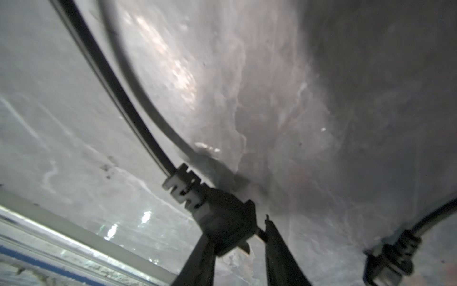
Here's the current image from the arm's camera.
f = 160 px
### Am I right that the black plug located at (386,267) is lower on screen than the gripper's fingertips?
yes

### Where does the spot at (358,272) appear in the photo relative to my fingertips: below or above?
below

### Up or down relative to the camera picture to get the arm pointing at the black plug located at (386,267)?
down

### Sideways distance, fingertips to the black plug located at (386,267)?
right 0.10 meters

